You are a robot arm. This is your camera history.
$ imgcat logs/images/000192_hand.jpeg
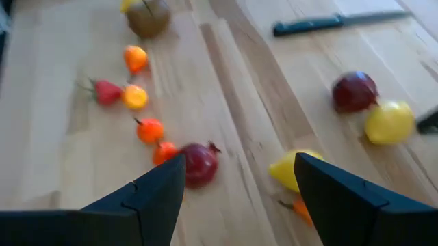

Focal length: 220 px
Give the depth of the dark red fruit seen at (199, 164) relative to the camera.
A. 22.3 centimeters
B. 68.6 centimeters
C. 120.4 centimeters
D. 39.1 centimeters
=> A. 22.3 centimeters
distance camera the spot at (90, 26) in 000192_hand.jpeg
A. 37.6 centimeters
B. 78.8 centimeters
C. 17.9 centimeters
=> A. 37.6 centimeters
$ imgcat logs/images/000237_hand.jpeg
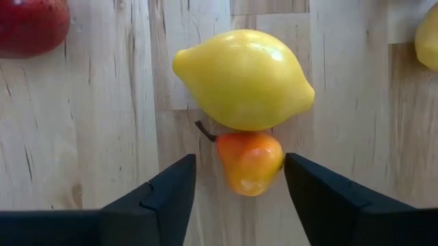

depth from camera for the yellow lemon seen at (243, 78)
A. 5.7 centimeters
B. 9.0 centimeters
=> B. 9.0 centimeters
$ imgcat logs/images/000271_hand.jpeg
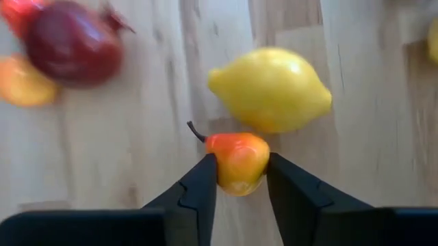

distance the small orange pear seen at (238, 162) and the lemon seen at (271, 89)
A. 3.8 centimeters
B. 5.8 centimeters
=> A. 3.8 centimeters
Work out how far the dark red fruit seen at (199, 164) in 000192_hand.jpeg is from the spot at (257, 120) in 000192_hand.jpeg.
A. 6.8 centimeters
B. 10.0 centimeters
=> B. 10.0 centimeters
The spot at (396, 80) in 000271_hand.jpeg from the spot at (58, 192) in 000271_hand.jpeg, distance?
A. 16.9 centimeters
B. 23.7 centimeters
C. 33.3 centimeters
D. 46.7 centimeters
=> B. 23.7 centimeters
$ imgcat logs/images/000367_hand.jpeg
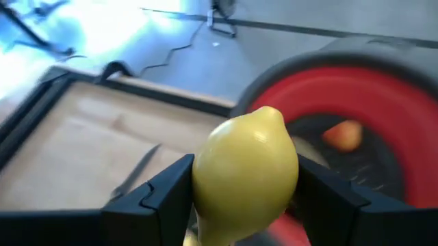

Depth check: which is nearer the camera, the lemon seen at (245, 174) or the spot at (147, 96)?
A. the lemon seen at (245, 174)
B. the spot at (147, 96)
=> A. the lemon seen at (245, 174)
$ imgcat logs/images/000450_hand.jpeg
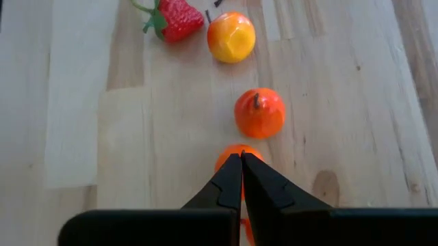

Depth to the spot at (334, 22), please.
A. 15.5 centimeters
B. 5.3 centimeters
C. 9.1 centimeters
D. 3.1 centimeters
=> A. 15.5 centimeters
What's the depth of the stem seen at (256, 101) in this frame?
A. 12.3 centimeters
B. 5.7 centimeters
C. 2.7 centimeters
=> A. 12.3 centimeters
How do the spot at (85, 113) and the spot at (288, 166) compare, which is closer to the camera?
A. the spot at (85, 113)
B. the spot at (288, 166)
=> B. the spot at (288, 166)
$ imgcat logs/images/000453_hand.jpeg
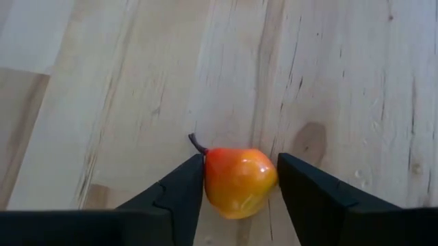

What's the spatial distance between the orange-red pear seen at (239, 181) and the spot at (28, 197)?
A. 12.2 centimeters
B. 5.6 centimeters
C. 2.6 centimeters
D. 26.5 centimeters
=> A. 12.2 centimeters
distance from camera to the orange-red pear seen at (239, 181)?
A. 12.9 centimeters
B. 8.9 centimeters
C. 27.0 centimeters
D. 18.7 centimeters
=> B. 8.9 centimeters
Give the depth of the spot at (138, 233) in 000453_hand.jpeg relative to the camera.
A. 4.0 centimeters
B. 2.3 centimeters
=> A. 4.0 centimeters
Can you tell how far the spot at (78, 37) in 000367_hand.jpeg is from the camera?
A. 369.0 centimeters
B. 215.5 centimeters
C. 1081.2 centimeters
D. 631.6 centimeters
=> B. 215.5 centimeters
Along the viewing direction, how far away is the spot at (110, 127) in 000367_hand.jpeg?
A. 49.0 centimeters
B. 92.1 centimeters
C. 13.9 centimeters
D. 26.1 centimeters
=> A. 49.0 centimeters
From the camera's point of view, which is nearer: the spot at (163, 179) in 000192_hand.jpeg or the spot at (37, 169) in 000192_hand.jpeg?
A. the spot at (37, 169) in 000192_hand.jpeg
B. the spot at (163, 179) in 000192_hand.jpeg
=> B. the spot at (163, 179) in 000192_hand.jpeg
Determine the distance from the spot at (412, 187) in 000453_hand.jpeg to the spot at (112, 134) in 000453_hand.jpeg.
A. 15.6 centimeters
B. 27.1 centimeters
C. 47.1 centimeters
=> A. 15.6 centimeters
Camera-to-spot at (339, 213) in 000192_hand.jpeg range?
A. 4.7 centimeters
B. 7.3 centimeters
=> B. 7.3 centimeters
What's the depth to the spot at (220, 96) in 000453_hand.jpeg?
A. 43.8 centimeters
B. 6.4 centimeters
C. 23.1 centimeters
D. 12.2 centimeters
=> D. 12.2 centimeters
